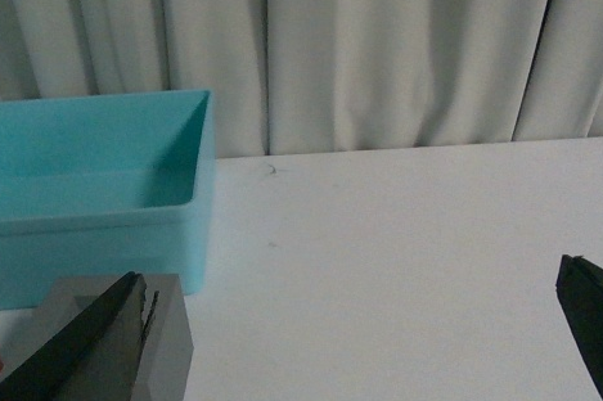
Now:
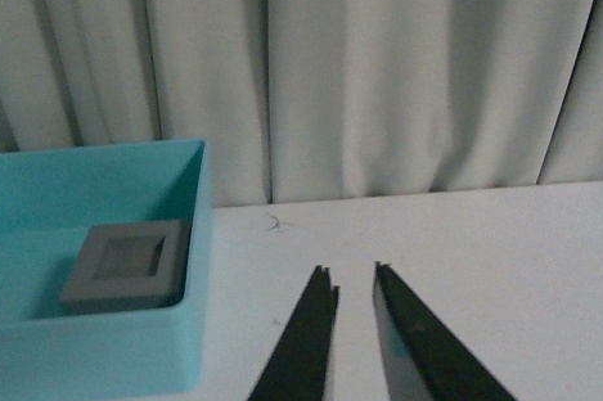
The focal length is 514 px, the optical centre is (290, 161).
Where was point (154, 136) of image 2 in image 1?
[164, 89]
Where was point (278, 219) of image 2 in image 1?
[274, 166]
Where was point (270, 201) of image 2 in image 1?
[267, 153]
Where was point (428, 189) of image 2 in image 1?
[413, 144]
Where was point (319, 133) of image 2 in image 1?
[313, 86]
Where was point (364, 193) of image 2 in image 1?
[353, 147]
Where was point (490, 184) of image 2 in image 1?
[469, 140]
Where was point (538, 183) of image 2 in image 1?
[512, 140]
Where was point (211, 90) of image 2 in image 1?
[216, 44]
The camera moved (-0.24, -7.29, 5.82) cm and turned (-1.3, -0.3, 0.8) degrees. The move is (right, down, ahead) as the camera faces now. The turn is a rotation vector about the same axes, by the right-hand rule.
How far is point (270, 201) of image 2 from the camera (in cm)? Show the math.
Match in image 1: (267, 153)
Lens distortion: small
Corrected for the turn = (267, 153) rotated by (1.3, 0.3, -0.8) degrees = (269, 142)
Disparity in y = 142 - 201 = -59 px
Pixels from centre = 142 - 161 = -19 px
Depth = (focal length * move down - pixels from centre * move ahead) / disparity = (514 * (-7.29) - (-19) * 5.82) / (-59) = (-3747.06 - (-110.58)) / (-59) = -3636.48 / (-59) = 61.6 cm
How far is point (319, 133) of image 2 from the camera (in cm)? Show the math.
Match in image 1: (313, 86)
Lens distortion: small
Corrected for the turn = (313, 86) rotated by (1.3, 0.3, -0.8) degrees = (315, 74)
Disparity in y = 74 - 133 = -59 px
Pixels from centre = 74 - 161 = -87 px
Depth = (focal length * move down - pixels from centre * move ahead) / disparity = (514 * (-7.29) - (-87) * 5.82) / (-59) = (-3747.06 - (-506.34)) / (-59) = -3240.72 / (-59) = 54.9 cm
